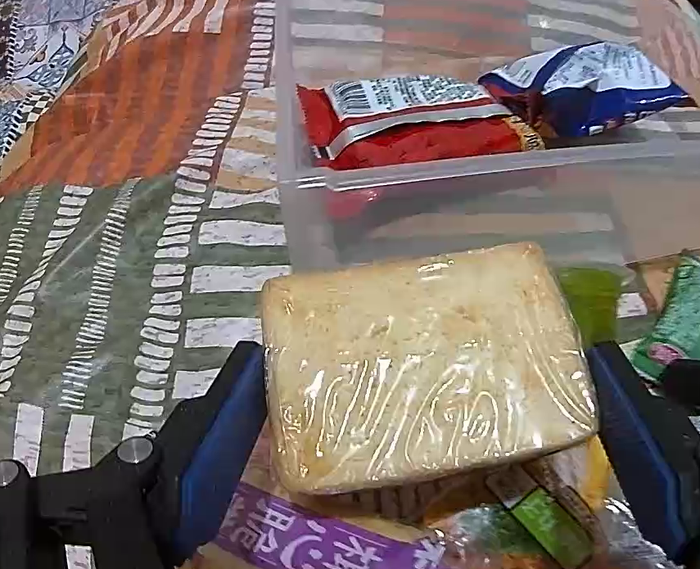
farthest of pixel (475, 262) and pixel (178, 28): Pixel (178, 28)
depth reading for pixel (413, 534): 114 mm
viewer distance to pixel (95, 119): 309 mm
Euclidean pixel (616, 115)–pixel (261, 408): 230 mm
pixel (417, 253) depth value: 169 mm
